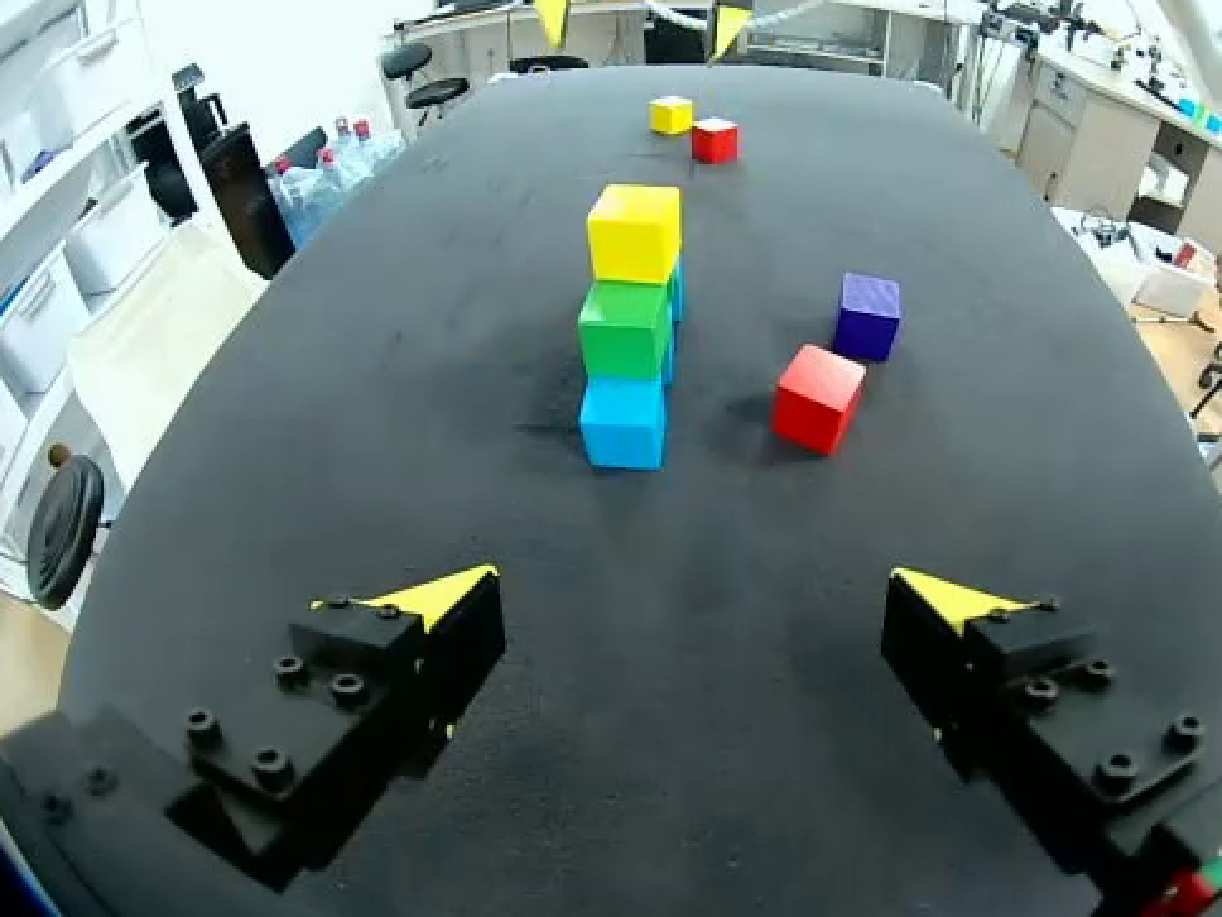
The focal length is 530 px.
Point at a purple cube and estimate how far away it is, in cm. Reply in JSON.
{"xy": [872, 301], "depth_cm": 25.0}
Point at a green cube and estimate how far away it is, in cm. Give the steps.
Location: (624, 327)
Edges: (624, 284), (624, 377)
Size in pixels = 377 - 284 = 93 px
Physical size ~ 3.7 cm
Distance = focal length * physical size / size in pixels = 530 * 3.7 / 93 = 21.1 cm
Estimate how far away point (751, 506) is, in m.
0.21
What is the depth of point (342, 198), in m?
1.47
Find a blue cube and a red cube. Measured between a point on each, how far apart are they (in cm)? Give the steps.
Blue cube: pixel (624, 410), depth ~ 20.5 cm
Red cube: pixel (821, 385), depth ~ 21.4 cm
Difference in the image plane ~ 8.0 cm
Depth difference = 21.4 - 20.5 = 0.9 cm
Straight-line distance = sqrt(difference in the image plane**2 + depth difference**2) = sqrt(8.0**2 + 0.9**2) = 8.1 cm
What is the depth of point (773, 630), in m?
0.17
